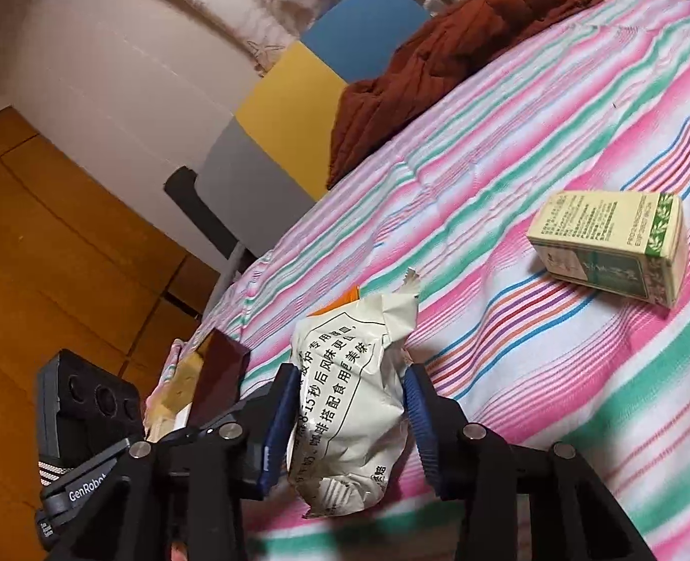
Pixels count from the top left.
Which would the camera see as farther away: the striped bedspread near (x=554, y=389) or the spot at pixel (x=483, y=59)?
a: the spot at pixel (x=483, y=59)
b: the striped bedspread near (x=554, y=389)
a

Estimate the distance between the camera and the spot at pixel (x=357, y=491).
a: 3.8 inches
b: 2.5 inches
a

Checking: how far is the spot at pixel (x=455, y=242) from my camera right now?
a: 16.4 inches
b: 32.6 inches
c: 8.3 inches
c

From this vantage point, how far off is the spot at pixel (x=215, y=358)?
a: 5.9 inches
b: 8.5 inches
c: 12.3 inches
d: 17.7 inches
c

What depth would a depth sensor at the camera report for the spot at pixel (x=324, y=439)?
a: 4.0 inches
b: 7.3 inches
a

